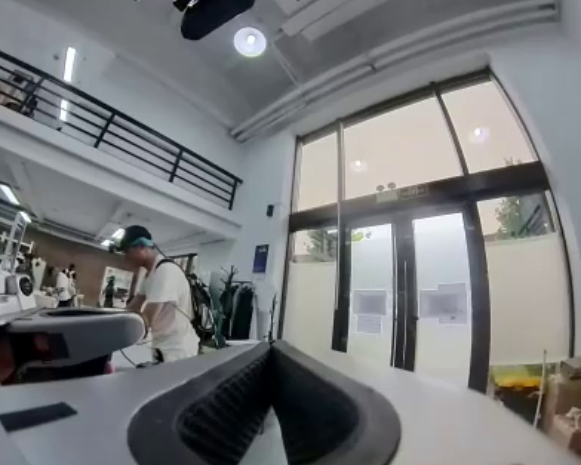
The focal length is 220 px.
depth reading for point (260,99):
4.53m
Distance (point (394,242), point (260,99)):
4.10m
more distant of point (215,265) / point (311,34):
point (215,265)
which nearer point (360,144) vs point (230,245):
point (360,144)
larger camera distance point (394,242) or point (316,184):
point (316,184)
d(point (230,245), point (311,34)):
3.91m
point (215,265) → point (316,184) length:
2.48m
